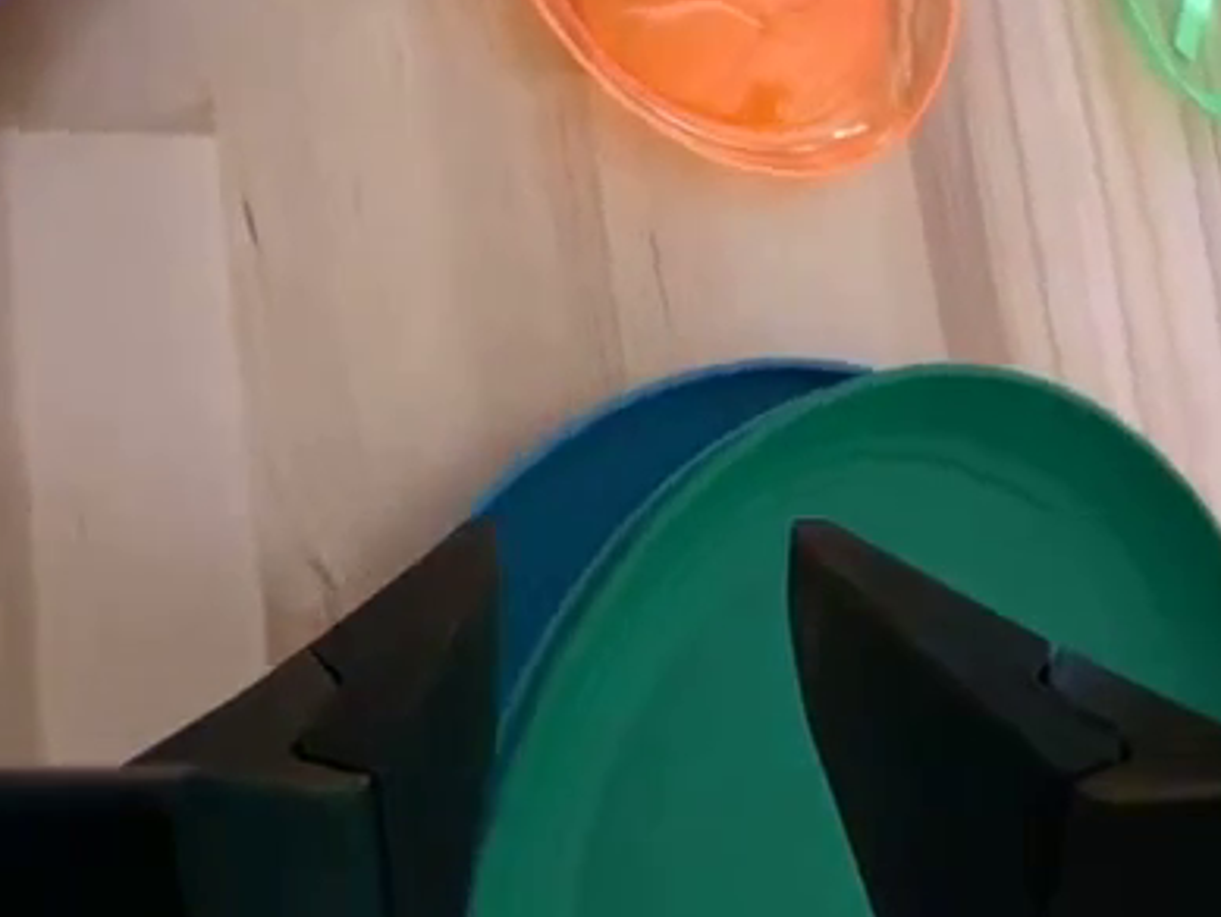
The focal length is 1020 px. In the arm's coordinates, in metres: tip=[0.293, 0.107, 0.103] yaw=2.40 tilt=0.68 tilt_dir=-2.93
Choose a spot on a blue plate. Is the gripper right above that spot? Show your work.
Blue plate: at (635, 441)
Going straight down, the gripper lands at: (367, 558)
Offset right in the picture ≈ 0.061 m
Offset up in the picture ≈ 0.028 m
Picture right, in the arm's axes = (cos(yaw), sin(yaw)) = (cos(2.40), sin(2.40)) = (-0.737, 0.675)
Picture up, in the arm's axes = (-sin(yaw), cos(yaw)) = (-0.675, -0.737)
Move = offset right * picture right + offset up * picture up = 0.061 * (-0.737, 0.675) + 0.028 * (-0.675, -0.737) = (-0.064, 0.021) m
New position = tip + move = (0.293, 0.107) + (-0.064, 0.021) = (0.229, 0.128) m
Length of the move = sqrt((-0.064)^2 + 0.021^2) = 0.067 m
Lined up (within 0.02 m)? 0.067 >= 0.02, so no
